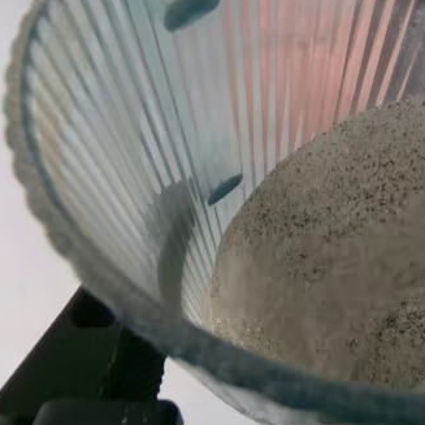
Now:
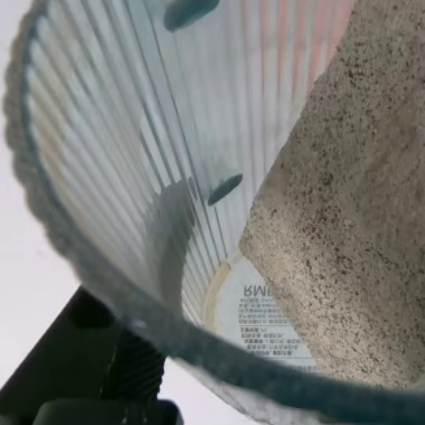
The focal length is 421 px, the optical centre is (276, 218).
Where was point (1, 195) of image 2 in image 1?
out of view
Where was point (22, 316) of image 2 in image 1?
out of view
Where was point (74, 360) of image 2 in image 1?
on the gripper
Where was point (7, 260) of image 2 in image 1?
out of view
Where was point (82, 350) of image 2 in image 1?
on the gripper
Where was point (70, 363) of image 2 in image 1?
on the gripper
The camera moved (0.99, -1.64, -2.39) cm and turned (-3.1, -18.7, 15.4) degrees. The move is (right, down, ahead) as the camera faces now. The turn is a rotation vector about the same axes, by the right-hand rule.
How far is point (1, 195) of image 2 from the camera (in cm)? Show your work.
Match in image 1: out of view, so can't triangulate
Depth ≈ 29.8 cm
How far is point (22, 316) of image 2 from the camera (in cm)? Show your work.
Match in image 1: out of view, so can't triangulate
Depth ≈ 29.9 cm
